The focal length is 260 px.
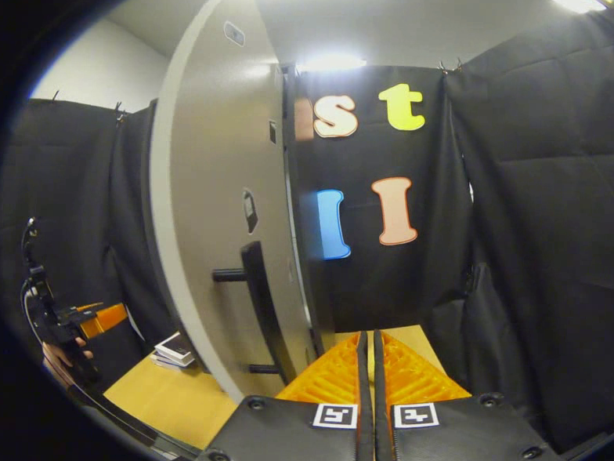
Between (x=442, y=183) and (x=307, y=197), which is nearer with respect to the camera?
(x=307, y=197)

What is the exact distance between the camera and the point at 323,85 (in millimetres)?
890

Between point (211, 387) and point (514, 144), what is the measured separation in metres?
1.348

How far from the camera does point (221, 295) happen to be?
15.5cm

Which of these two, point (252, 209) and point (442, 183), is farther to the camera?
point (442, 183)

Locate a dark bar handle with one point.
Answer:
(260, 309)

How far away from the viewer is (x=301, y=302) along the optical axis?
1.448 ft

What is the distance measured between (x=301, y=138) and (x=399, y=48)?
97.5 cm

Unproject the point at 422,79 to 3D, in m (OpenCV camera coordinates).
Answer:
(0.461, -0.771, 0.832)

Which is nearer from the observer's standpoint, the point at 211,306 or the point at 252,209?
the point at 211,306

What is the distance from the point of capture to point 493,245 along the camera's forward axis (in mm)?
659

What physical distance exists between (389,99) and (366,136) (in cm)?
22.2

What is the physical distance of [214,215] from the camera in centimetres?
16.0

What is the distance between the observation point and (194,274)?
0.127 m

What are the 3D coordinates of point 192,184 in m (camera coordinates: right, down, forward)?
(-0.067, -0.029, 0.132)

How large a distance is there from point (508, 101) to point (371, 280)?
35.56 inches

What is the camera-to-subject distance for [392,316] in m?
0.966

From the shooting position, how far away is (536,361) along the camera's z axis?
1.365 ft
